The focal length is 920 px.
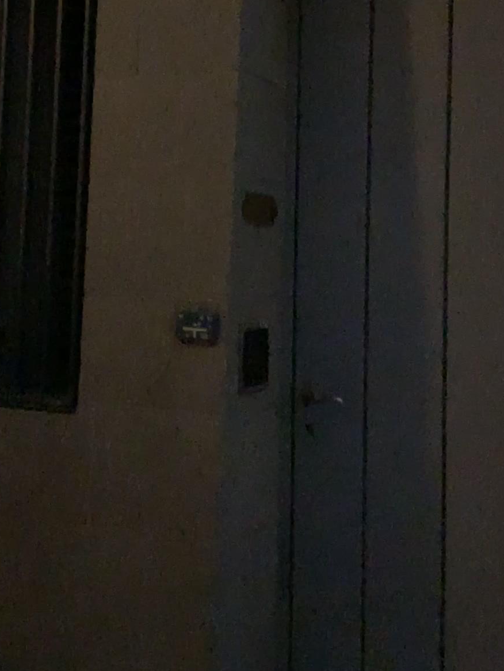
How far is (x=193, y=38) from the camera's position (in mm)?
2272

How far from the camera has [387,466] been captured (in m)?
2.38

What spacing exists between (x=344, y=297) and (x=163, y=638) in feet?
3.13

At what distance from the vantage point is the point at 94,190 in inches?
95.2

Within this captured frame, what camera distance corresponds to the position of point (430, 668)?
2.36 m

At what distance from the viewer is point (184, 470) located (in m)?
2.30

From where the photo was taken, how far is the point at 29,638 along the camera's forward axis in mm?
2543

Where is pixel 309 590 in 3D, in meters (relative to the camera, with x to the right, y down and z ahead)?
(0.15, 0.67, 2.50)

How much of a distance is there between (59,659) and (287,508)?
0.71m

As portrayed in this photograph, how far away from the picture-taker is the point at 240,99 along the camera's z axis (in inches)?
89.1

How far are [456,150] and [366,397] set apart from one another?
661 millimetres

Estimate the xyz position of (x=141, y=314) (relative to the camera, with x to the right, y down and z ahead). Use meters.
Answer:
(-0.28, -0.05, 2.35)

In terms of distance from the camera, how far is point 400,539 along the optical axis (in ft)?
7.80

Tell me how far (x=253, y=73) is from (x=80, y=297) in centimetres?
75

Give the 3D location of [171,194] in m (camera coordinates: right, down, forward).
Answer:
(-0.20, -0.36, 2.30)

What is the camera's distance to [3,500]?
102 inches
